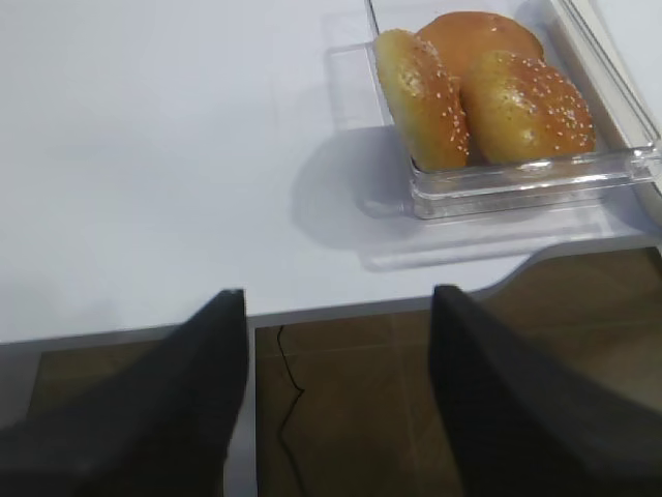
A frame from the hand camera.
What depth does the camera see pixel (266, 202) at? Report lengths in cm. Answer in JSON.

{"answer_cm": 32.7}

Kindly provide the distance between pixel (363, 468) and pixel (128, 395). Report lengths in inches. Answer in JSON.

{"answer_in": 41.3}

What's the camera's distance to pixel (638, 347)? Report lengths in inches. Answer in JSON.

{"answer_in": 44.6}

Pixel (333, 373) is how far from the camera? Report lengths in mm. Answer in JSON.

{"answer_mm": 1120}

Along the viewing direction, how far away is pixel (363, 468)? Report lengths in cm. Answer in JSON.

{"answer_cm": 101.0}

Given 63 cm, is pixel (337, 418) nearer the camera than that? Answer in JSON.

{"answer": false}

